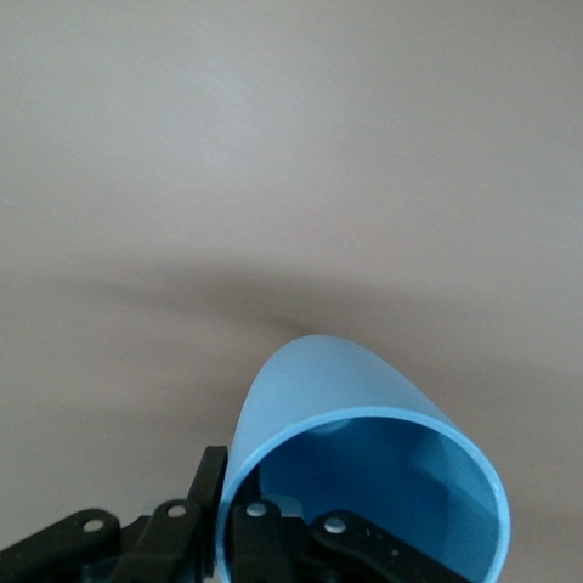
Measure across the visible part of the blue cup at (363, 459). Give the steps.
Actual size: about 7.0 cm
Endpoints: (230, 459), (486, 459)
Apparent size = 486 - 230 = 256 px
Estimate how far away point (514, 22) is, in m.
0.270
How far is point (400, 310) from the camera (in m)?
0.315
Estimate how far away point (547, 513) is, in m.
0.357
